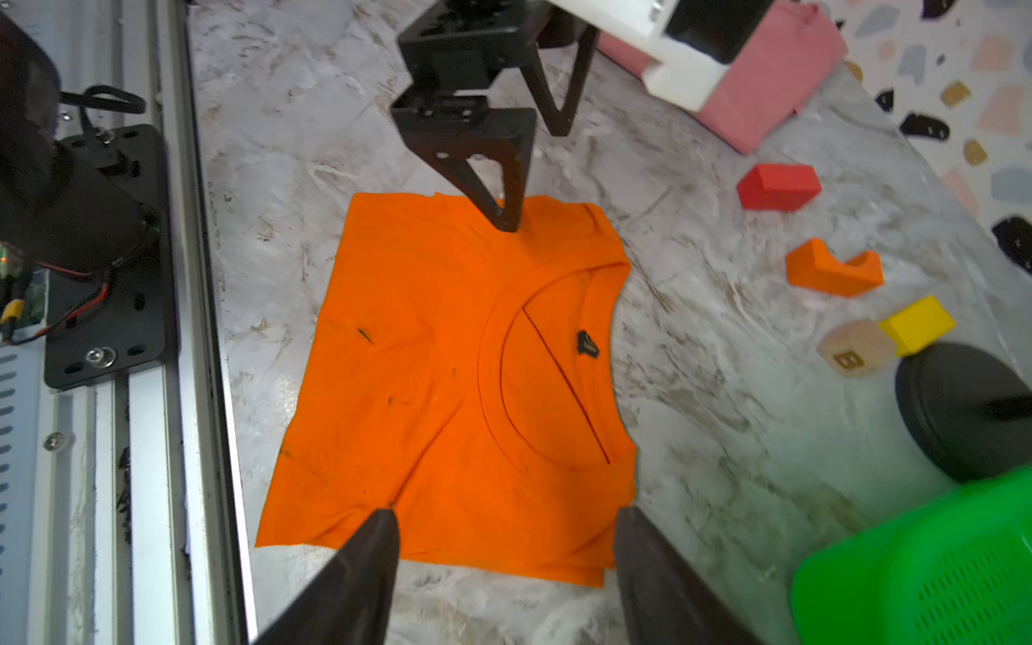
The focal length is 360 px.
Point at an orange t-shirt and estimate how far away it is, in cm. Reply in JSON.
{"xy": [457, 422], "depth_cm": 25.3}
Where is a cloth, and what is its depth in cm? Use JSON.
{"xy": [793, 50], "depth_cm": 40.8}
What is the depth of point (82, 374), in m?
0.232
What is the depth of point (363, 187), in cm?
31.5
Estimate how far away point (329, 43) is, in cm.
36.8
